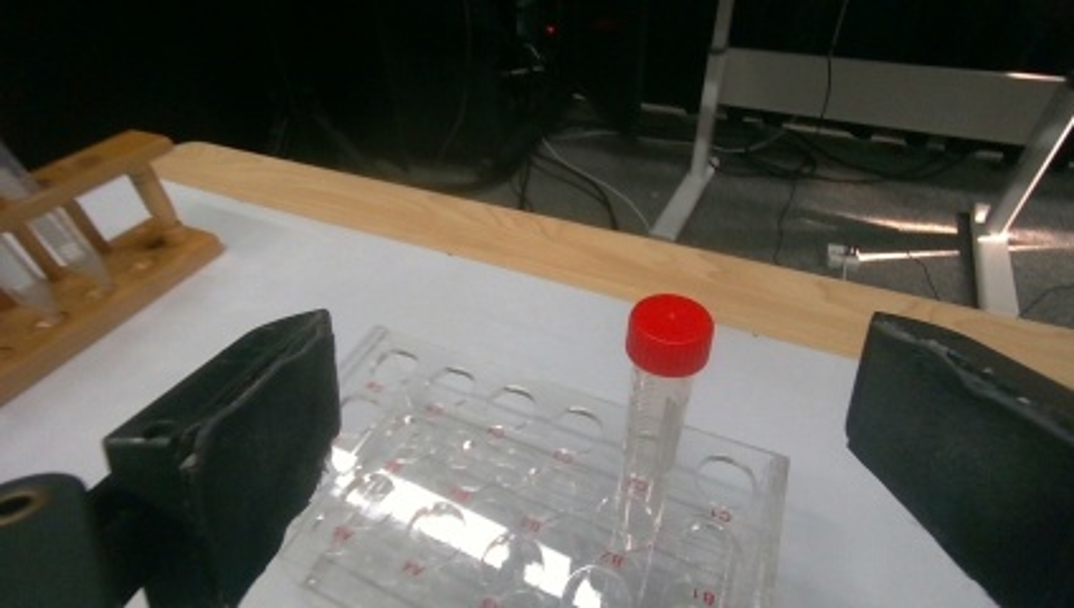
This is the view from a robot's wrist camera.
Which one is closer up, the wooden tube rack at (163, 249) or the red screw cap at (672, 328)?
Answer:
The red screw cap.
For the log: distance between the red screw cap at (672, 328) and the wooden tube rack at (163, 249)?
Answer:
37.1 centimetres.
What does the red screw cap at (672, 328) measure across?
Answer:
2.0 centimetres.
